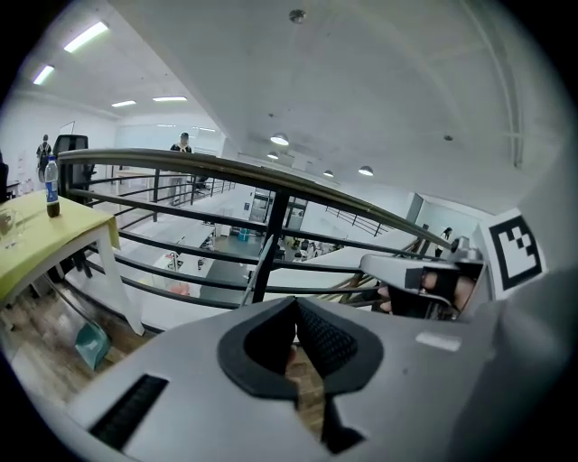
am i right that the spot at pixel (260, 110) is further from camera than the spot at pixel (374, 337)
Yes

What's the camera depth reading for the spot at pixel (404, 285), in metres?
0.10 m

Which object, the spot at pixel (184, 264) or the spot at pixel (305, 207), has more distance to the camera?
The spot at pixel (305, 207)

